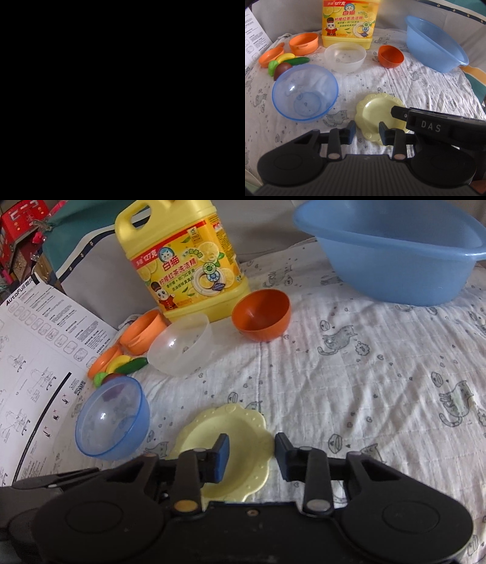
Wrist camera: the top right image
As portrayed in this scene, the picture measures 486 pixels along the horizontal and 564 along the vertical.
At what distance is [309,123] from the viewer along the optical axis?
0.517 ft

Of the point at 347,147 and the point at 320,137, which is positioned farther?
the point at 347,147

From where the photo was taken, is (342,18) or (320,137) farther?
(342,18)

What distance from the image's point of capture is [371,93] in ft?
0.709

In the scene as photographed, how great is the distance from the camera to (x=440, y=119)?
7.3cm

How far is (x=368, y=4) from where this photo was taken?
201mm

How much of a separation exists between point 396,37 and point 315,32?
30.7 centimetres

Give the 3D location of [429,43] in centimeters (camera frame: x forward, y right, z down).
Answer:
(23.6, 16.5, -13.9)

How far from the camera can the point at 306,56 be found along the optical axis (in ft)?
0.826

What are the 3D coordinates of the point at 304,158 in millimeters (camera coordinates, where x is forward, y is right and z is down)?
(51, -37, 37)

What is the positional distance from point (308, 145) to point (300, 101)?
136 millimetres

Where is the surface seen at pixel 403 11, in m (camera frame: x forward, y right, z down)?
(0.340, 0.149, -0.349)

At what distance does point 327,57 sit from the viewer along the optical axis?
220 millimetres

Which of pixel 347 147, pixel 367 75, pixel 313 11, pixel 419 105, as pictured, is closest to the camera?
pixel 347 147

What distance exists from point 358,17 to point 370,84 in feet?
0.570

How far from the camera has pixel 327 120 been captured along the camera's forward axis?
0.168 metres

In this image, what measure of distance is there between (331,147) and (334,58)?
0.747ft

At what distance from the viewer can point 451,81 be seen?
29.4 cm

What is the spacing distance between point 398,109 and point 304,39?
347mm

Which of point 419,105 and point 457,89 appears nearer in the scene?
point 419,105

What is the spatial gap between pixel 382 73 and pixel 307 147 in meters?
0.225

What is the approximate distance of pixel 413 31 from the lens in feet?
0.845

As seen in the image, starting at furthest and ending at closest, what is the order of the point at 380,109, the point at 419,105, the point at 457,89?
the point at 457,89 → the point at 419,105 → the point at 380,109
